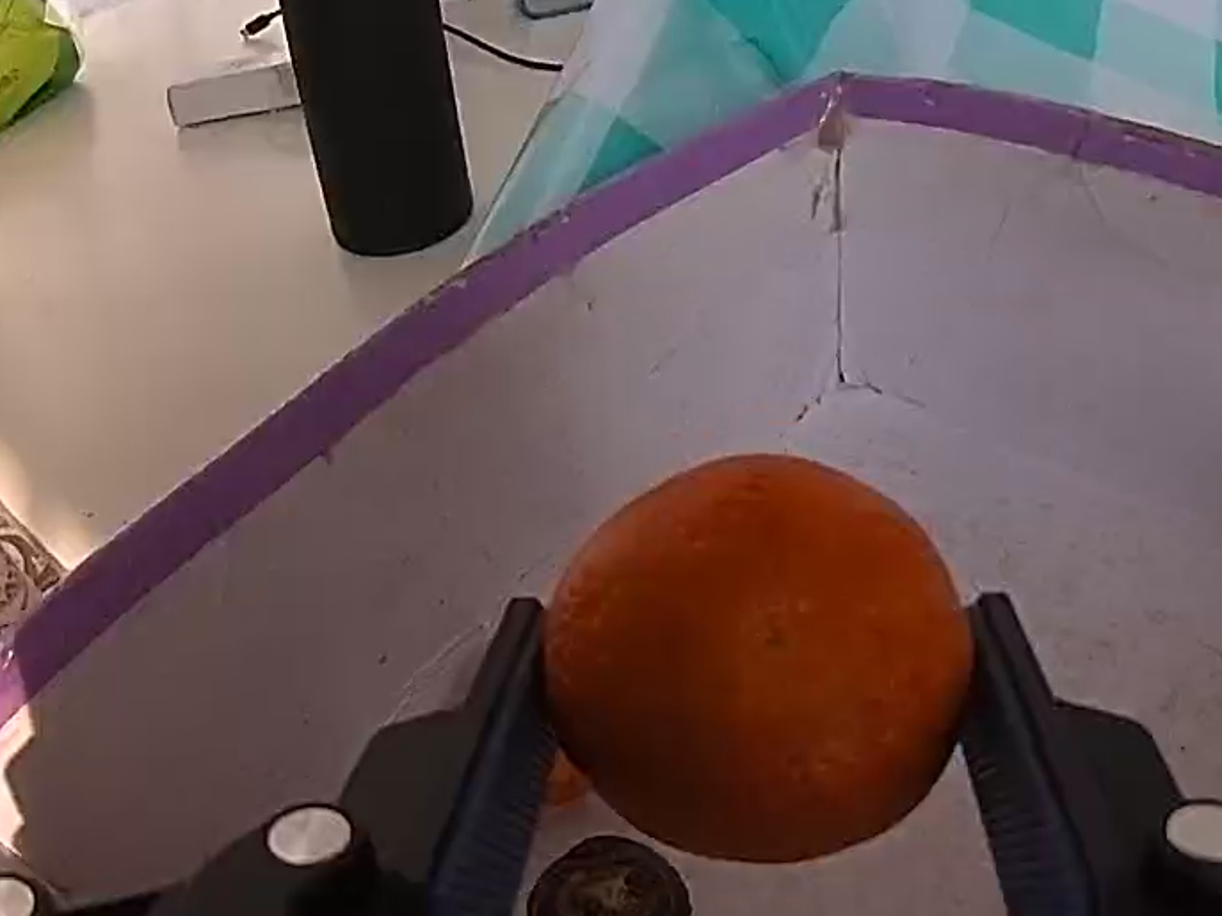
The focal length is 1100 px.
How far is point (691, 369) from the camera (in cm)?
31.7
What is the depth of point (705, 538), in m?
0.10
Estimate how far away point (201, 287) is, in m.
0.43
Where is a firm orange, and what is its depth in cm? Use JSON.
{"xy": [762, 660], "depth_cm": 9.8}
